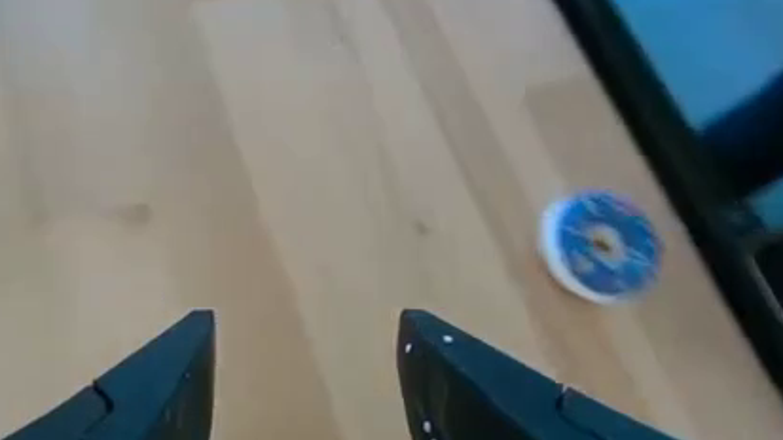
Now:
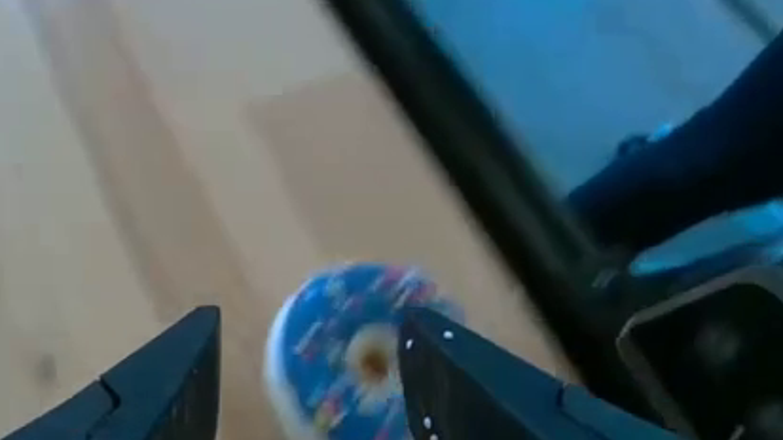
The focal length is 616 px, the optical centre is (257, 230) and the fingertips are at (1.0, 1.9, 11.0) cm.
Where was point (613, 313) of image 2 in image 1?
[740, 240]
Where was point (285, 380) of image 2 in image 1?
[555, 245]
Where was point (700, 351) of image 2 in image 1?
out of view
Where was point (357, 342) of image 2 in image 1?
[592, 232]
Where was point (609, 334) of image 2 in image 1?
[739, 254]
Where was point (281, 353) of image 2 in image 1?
[552, 231]
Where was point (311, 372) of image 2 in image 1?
[570, 243]
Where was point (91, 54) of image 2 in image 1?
[428, 47]
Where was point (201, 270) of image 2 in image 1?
[497, 181]
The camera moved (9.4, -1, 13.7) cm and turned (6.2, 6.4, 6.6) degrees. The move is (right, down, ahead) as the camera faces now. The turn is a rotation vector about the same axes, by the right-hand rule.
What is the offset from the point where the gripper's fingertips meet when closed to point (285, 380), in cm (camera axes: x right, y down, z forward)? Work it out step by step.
In image 1: (555, 245)
Lens distortion: small
Corrected for the turn = (555, 245) rotated by (-6.2, -6.4, -6.6) degrees = (479, 281)
Shift in x = 479 - 285 = 194 px
Pixels from centre = 479 - 257 = 222 px
Depth = (focal length * move right - pixels from centre * move ahead) / shift = (616 * 9.4 - 222 * 13.7) / 194 = (5790.4 - 3041.4) / 194 = 2749 / 194 = 14.2 cm
Right of the camera = (x - centre x) * depth / focal length = (285 - 257) * 14.2 / 616 = 0.6 cm
Down from the camera = (y - centre y) * depth / focal length = (380 - 230) * 14.2 / 616 = 3.5 cm
From the fingertips = (right, down, depth) - fingertips = (0.6, 3.5, 14.2) - (1.0, 1.9, 11.0) = (-0.4, 1.6, 3.2) cm
Would the fingertips close on that exact spot? no
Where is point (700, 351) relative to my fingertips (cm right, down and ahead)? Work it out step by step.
In image 1: out of view, so can't triangulate
Estimated depth ~ 14.0 cm
Right of the camera = (x - centre x) * depth / focal length = (700 - 257) * 14.0 / 616 = 10.1 cm
Down from the camera = (y - centre y) * depth / focal length = (351 - 230) * 14.0 / 616 = 2.8 cm
From the fingertips = (right, down, depth) - fingertips = (10.1, 2.8, 14.0) - (1.0, 1.9, 11.0) = (9.1, 0.9, 3.0) cm
Would the fingertips close on that exact spot? no
